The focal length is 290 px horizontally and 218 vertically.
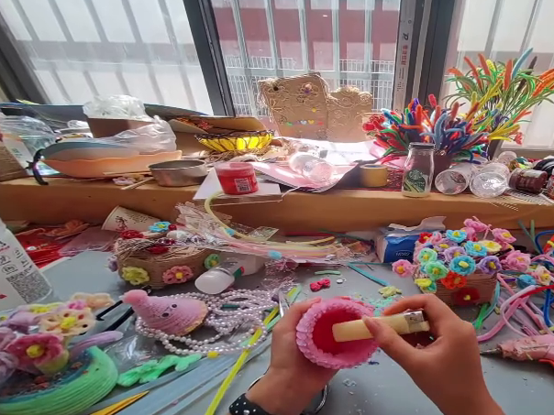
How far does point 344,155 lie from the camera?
33.26 inches

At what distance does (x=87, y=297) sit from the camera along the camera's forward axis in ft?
1.179

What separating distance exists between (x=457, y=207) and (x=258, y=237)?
0.355 meters

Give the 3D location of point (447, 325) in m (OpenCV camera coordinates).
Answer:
(0.117, 0.112, 0.172)

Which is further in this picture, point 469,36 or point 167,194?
point 469,36

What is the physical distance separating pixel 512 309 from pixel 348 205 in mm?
352

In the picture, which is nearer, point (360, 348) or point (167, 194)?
point (360, 348)

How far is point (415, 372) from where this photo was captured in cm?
16.5

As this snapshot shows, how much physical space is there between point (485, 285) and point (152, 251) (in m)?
0.481

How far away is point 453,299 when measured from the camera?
337 mm

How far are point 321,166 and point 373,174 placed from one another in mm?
133

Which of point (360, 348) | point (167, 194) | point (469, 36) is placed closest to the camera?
point (360, 348)

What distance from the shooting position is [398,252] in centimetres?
48.5

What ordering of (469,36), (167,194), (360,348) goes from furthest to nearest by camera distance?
1. (469,36)
2. (167,194)
3. (360,348)

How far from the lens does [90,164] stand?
2.351ft

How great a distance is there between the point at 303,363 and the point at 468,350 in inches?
5.45

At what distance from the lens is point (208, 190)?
0.564 metres

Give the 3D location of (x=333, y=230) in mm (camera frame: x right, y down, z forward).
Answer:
(118, 67, 627)

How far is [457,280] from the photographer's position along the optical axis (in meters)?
0.333

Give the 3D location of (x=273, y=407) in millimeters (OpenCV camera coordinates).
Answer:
(-5, 206, 218)

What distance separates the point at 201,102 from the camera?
1.250 m

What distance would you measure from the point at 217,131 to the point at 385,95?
0.575 metres
